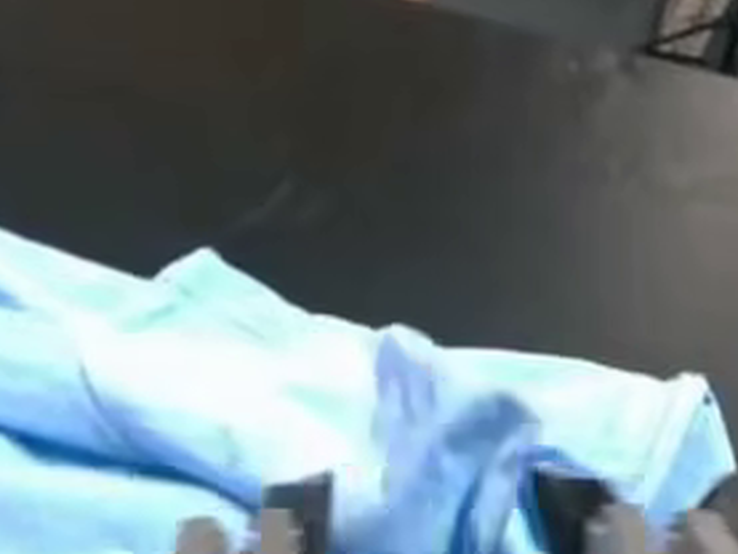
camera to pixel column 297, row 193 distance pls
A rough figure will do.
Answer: 16in
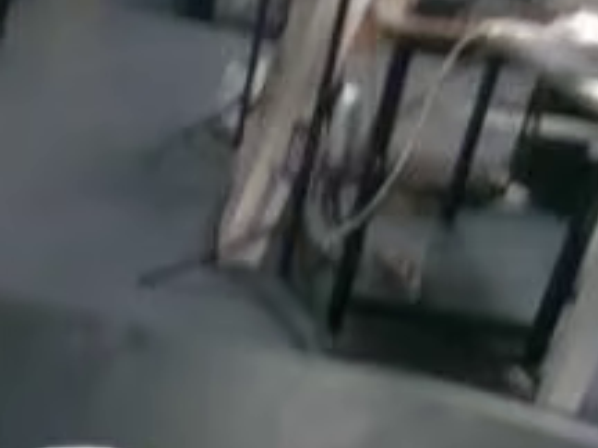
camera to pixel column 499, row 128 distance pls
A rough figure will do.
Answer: 164in
